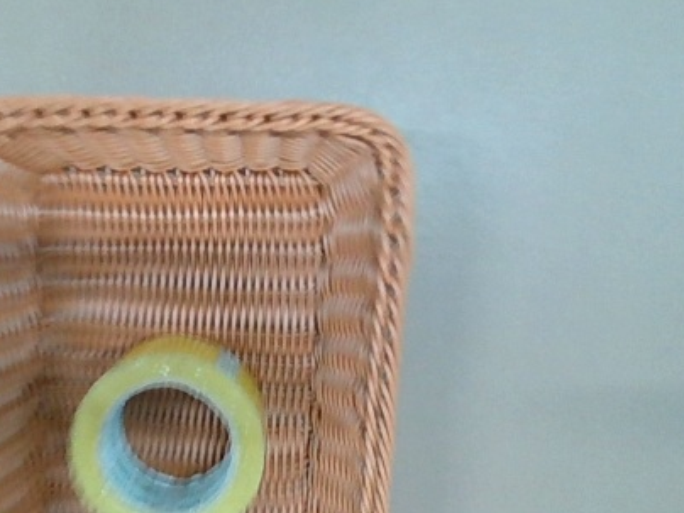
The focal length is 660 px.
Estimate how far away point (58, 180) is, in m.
0.38
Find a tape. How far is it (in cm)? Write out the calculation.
Position in the image: (154, 508)
Edge pixels: (73, 422), (263, 460)
Size in the image = sqrt((263 - 73)^2 + (460 - 422)^2) = 194 px
Physical size: about 10.9 cm
Depth = focal length * physical size / size in the image = 660 * 10.9 / 194 = 37.1 cm
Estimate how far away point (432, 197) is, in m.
0.38
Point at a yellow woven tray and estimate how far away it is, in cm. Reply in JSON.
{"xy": [102, 226], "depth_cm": 38.7}
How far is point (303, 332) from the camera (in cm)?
39.6
